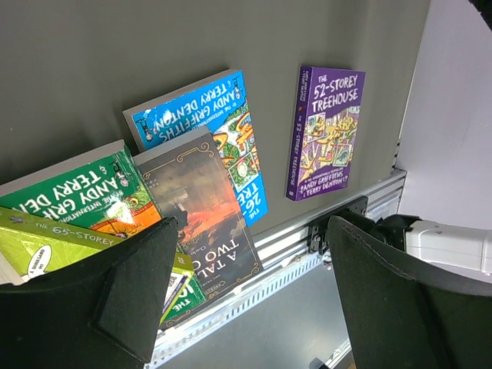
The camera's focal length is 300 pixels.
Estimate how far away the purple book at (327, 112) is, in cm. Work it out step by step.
Real size ≈ 19.4 cm
Endpoints: (319, 193), (332, 68)
Size in pixels = √((332 − 319)² + (193 − 68)²) = 126 px
Distance = focal length × real size / size in pixels = 300 × 19.4 / 126 = 46.2 cm
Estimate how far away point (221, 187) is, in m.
0.304
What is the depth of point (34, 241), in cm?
20.3
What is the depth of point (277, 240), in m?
0.500
